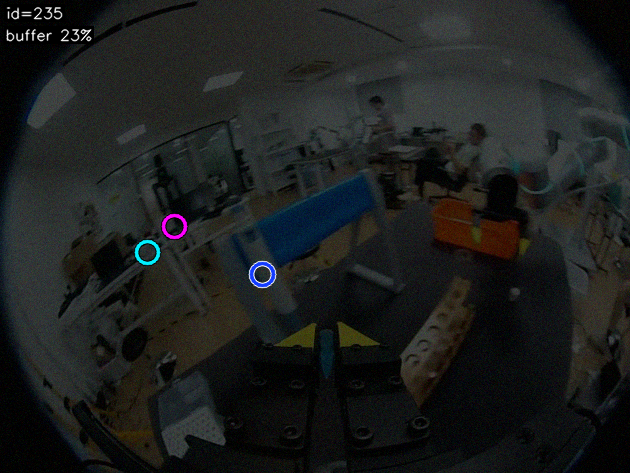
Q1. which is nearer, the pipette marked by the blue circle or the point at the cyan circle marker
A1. pipette marked by the blue circle

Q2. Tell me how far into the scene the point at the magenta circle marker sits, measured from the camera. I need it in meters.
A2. 1.56

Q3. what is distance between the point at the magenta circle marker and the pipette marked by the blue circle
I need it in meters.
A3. 1.88

